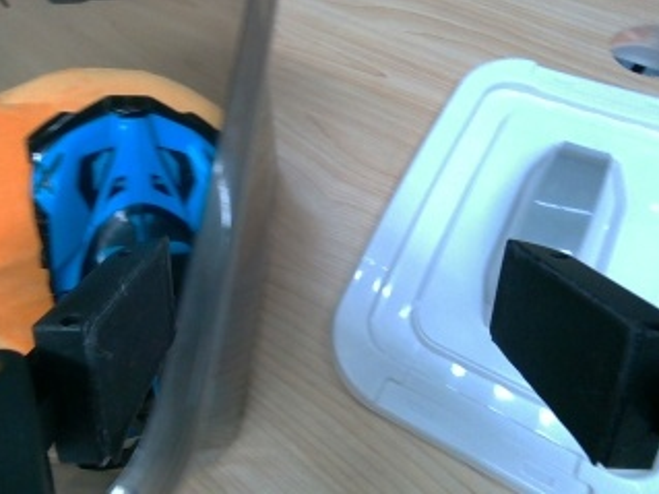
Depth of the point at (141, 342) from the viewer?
3.1 in
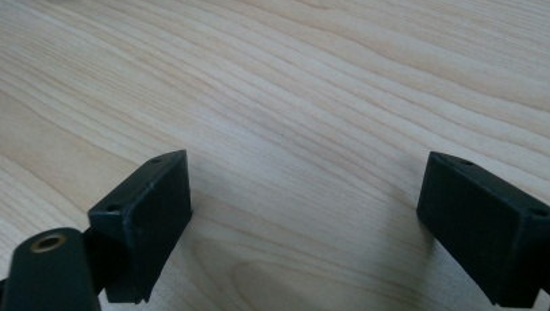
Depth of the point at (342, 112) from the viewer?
4.7 in
